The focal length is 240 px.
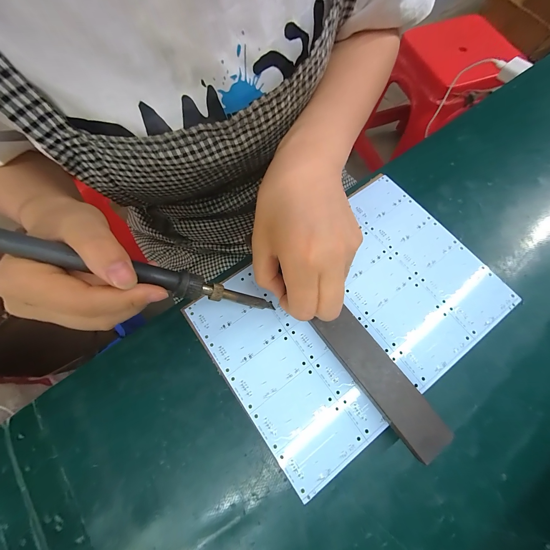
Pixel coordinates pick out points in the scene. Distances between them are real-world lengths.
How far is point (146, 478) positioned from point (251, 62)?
1.000ft

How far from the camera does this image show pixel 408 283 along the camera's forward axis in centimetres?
21.7

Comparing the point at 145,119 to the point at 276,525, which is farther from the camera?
the point at 276,525

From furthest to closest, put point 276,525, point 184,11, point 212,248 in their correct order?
1. point 212,248
2. point 276,525
3. point 184,11

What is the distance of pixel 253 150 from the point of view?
193 mm

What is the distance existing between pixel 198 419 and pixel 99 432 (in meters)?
0.082

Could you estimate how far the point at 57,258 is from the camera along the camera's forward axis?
136 mm

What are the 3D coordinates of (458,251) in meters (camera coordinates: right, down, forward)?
(0.171, -0.022, 0.225)

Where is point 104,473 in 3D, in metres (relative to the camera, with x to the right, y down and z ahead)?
(-0.133, 0.154, 0.189)

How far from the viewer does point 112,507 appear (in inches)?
7.13

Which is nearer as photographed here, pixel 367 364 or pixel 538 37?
pixel 367 364

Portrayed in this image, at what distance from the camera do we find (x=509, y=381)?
20.5 cm

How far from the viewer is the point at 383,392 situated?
0.173m

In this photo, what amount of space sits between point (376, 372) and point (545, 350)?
0.538 ft

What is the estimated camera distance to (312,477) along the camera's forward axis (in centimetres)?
17.0

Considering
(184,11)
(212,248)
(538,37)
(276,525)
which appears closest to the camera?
(184,11)

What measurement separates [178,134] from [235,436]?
229 millimetres

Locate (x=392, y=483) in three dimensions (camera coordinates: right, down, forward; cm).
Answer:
(9.0, 16.0, 18.7)

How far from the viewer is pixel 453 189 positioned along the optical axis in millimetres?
270

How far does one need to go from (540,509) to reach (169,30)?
409 millimetres

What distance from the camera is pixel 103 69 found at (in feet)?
0.466

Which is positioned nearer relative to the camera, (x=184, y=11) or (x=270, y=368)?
(x=184, y=11)
